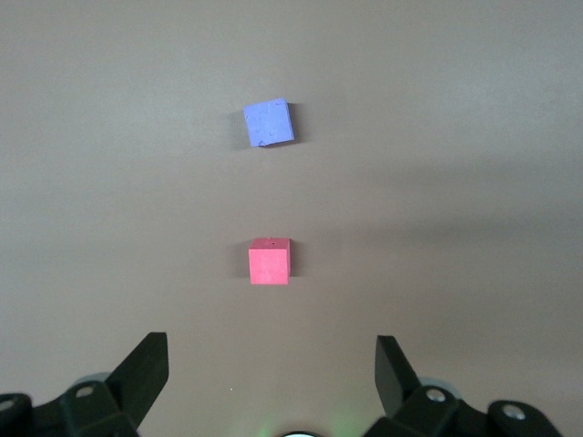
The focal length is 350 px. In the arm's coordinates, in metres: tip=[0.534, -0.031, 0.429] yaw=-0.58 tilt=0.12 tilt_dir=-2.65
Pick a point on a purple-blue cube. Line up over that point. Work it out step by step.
Purple-blue cube: pixel (268, 118)
Where the gripper would land: (302, 210)
Gap right in the picture ≈ -0.044 m
Gap up in the picture ≈ 0.144 m
Picture right, in the arm's axes = (cos(yaw), sin(yaw)) = (cos(-0.58), sin(-0.58)) = (0.836, -0.548)
Picture up, in the arm's axes = (-sin(yaw), cos(yaw)) = (0.548, 0.836)
Move = gap right × picture right + gap up × picture up = -0.044 × (0.836, -0.548) + 0.144 × (0.548, 0.836) = (0.042, 0.144) m
Target = tip + move = (0.534, -0.031) + (0.042, 0.144) = (0.576, 0.113) m
Length of the move = √(0.042² + 0.144²) = 0.150 m
Lined up before the move (within 0.02 m)? 0.150 ≥ 0.02, so no
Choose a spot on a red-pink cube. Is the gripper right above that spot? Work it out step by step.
Red-pink cube: pixel (270, 264)
Where the gripper would land: (302, 210)
Gap right in the picture ≈ -0.051 m
Gap up in the picture ≈ -0.076 m
Picture right, in the arm's axes = (cos(yaw), sin(yaw)) = (cos(-0.58), sin(-0.58)) = (0.836, -0.548)
Picture up, in the arm's axes = (-sin(yaw), cos(yaw)) = (0.548, 0.836)
Move = gap right × picture right + gap up × picture up = -0.051 × (0.836, -0.548) + (-0.076) × (0.548, 0.836) = (-0.084, -0.036) m
Target = tip + move = (0.534, -0.031) + (-0.084, -0.036) = (0.450, -0.067) m
Length of the move = √((-0.084)² + (-0.036)²) = 0.091 m
Lined up (within 0.02 m)? 0.091 ≥ 0.02, so no
